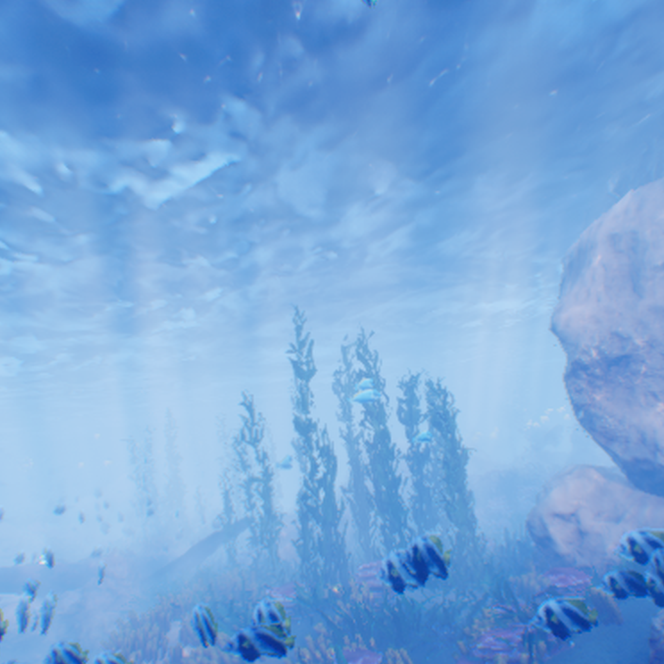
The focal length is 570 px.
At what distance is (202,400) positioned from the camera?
217 ft

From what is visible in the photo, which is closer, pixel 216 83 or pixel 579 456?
pixel 216 83

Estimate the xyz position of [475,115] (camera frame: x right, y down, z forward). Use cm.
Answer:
(380, -560, 1522)

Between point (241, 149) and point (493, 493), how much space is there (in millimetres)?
20071

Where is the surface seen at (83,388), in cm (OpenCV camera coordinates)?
(-2002, 477, 4748)

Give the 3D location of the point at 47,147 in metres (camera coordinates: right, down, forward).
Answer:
(-6.71, -4.31, 14.48)

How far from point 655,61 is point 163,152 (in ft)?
40.3

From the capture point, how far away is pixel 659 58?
13.7 m

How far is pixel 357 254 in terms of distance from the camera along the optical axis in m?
24.5

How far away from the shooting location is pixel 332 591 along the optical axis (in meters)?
13.6

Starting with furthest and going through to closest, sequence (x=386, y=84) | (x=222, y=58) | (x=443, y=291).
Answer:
1. (x=443, y=291)
2. (x=386, y=84)
3. (x=222, y=58)

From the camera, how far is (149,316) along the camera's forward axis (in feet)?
97.5

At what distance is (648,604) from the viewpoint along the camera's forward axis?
9.34 meters

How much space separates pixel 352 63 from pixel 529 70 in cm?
428

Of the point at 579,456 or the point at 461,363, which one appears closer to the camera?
the point at 579,456

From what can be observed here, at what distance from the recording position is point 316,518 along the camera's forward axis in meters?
15.7

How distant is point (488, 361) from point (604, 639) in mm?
59765

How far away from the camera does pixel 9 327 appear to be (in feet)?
93.3

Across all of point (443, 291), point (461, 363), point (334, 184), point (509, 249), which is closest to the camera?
point (334, 184)

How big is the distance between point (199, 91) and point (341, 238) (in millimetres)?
10072

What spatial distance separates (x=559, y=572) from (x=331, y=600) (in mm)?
5344

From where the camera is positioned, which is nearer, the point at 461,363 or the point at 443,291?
the point at 443,291

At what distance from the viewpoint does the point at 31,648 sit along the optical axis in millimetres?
20722
